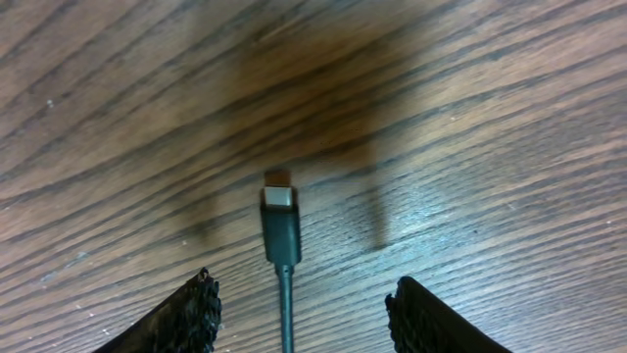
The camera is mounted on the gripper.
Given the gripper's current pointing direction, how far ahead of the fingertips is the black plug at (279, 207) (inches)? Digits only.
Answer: 0.5
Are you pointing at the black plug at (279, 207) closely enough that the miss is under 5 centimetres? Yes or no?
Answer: yes
